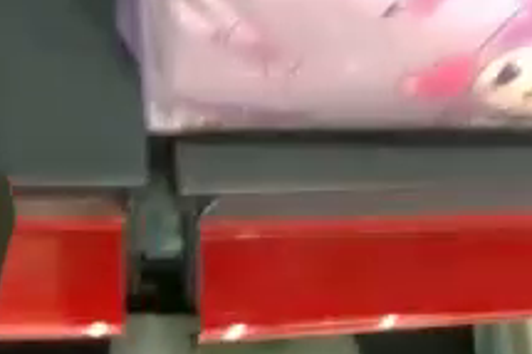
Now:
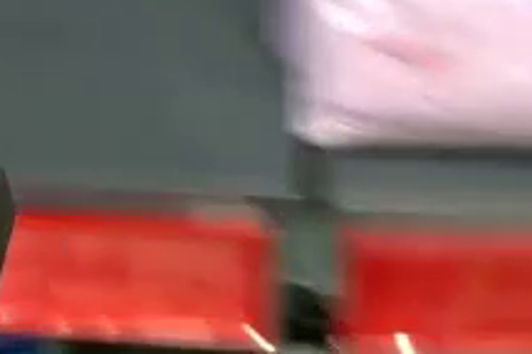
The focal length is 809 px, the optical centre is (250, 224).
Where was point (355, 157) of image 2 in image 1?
[197, 142]
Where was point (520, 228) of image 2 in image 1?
[358, 207]
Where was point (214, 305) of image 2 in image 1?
[76, 296]
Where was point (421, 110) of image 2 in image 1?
[263, 98]
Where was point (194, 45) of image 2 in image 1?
[24, 26]
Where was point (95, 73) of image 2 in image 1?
out of view
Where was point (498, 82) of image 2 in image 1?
[335, 73]
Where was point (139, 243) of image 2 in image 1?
out of view
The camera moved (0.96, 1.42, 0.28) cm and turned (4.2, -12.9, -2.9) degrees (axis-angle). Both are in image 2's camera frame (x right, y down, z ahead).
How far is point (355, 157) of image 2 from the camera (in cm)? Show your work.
In image 1: (197, 142)
Lens distortion: small
Without the rotation = (197, 142) rotated by (-4.2, 12.9, 2.9) degrees = (383, 203)
Shift in y = 203 - 157 = 46 px
Pixels from centre = 203 - 224 = -21 px
Depth = (focal length · move down - pixels from centre · move ahead) / shift = (809 · 1.42 - (-21) · 0.28) / 46 = (1148.78 - (-5.88)) / 46 = 1154.66 / 46 = 25.1 cm
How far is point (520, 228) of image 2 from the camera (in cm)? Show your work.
In image 1: (358, 207)
Lens distortion: small
Without the rotation = (358, 207) rotated by (-4.2, 12.9, 2.9) degrees = (552, 278)
Shift in y = 278 - 228 = 50 px
Pixels from centre = 278 - 224 = 54 px
Depth = (focal length · move down - pixels from centre · move ahead) / shift = (809 · 1.42 - 54 · 0.28) / 50 = (1148.78 - 15.12) / 50 = 1133.66 / 50 = 22.7 cm
